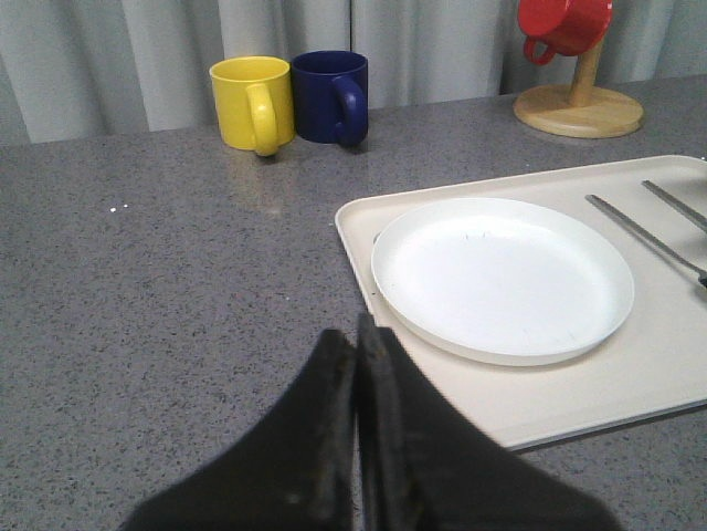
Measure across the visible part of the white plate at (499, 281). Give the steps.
Actual size ≈ 18.2 cm
Edges: (372, 260), (632, 303)
Apparent size = √((632 - 372)² + (303 - 260)²) = 264 px
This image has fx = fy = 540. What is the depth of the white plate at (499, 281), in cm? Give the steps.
Distance from the camera = focal length × actual size / apparent size = 540 × 18.2 / 264 = 37.2 cm
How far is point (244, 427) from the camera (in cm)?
31.1
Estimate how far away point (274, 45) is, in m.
0.651
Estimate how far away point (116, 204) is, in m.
0.523
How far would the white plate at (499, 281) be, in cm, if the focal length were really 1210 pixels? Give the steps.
Distance from the camera = focal length × actual size / apparent size = 1210 × 18.2 / 264 = 83.4 cm
